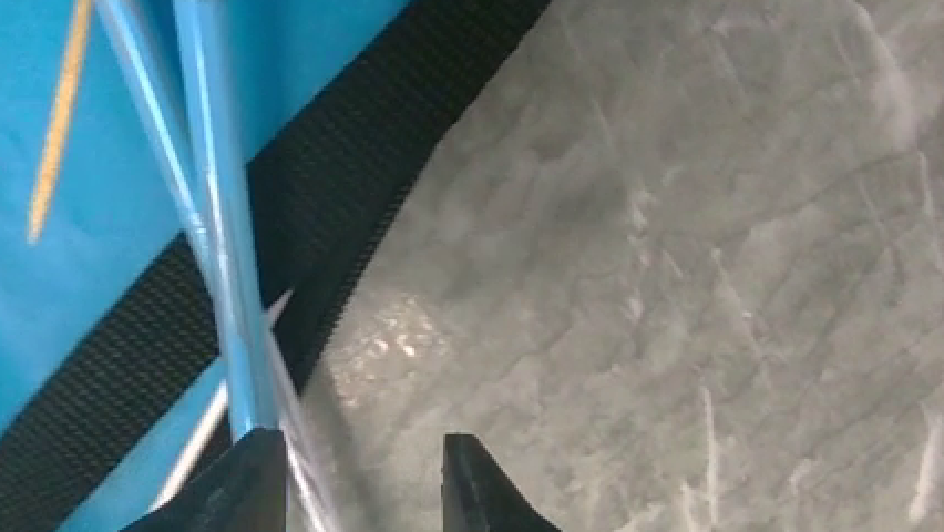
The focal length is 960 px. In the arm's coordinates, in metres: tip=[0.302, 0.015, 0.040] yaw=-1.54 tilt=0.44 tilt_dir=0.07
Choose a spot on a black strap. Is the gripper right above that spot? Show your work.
Black strap: pixel (335, 169)
Going straight down, the gripper lands at: (370, 353)
Error right in the image ≈ -0.005 m
Error up in the image ≈ 0.038 m
Image right, in the arm's axes = (cos(yaw), sin(yaw)) = (cos(-1.54), sin(-1.54)) = (0.031, -1.000)
Image up, in the arm's axes = (-sin(yaw), cos(yaw)) = (1.000, 0.031)
Move = error right * image right + error up * image up = -0.005 * (0.031, -1.000) + 0.038 * (1.000, 0.031) = (0.038, 0.006) m
New position = tip + move = (0.302, 0.015) + (0.038, 0.006) = (0.340, 0.021) m
Length of the move = sqrt(0.038^2 + 0.006^2) = 0.038 m
Lined up (within 0.02 m)? 0.038 >= 0.02, so no
